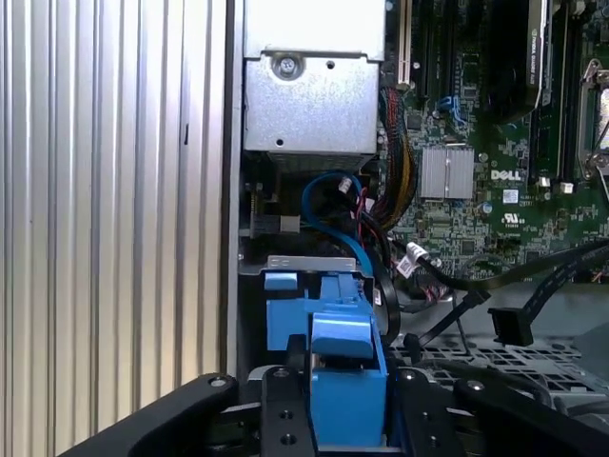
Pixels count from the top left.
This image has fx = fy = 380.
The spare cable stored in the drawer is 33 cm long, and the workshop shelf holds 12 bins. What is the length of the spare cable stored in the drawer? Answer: The spare cable is 33 cm long.
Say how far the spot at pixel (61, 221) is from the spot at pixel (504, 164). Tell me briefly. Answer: roughly 396 millimetres
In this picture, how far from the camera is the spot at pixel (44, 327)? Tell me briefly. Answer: Roughly 340 millimetres.
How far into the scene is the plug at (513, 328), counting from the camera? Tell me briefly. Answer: 145 millimetres.
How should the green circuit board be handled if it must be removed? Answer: It should be held by its edges, with the power disconnected and precautions taken against static discharge.
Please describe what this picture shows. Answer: The picture shows the open interior of a computer with a green circuit board, a metal box, bundled cables and blue plastic parts, beside a ridged, light-coloured surface and above a black gripper.
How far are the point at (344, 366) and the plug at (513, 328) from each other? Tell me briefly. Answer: Looks like 74 millimetres.
